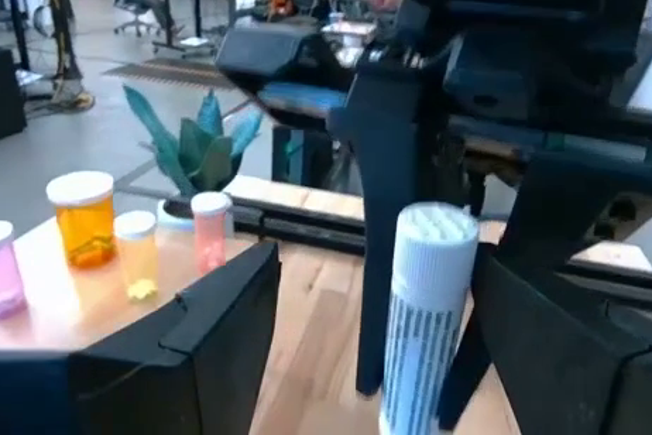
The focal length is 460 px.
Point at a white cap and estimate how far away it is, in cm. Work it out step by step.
Pixel: (79, 188)
Edges: (47, 189), (112, 189)
Span in pixels = 112 - 47 = 65 px
Physical span ≈ 4.8 cm
Distance = focal length × physical span / span in pixels = 460 × 4.8 / 65 = 34.0 cm
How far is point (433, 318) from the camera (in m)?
0.103
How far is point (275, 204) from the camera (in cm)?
77.4
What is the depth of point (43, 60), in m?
4.146
